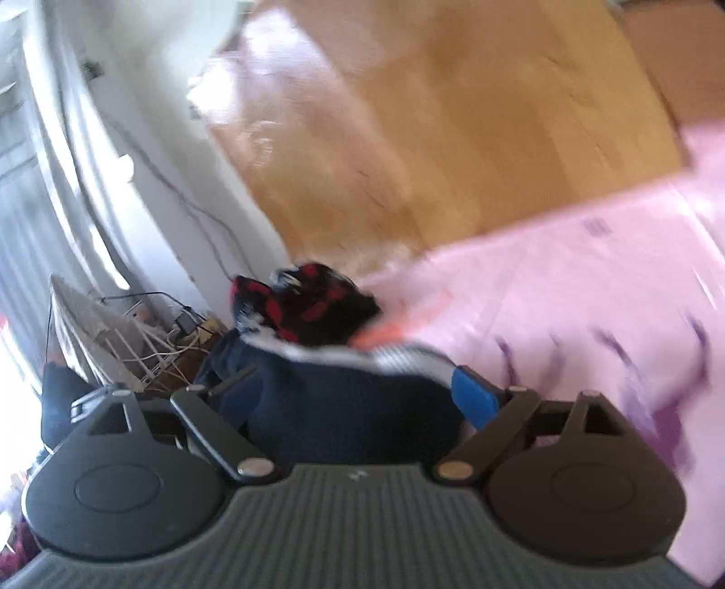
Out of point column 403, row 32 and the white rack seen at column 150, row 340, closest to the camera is point column 403, row 32.
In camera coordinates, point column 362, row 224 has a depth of 49.6 centimeters.
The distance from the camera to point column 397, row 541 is 3.9 centimeters.
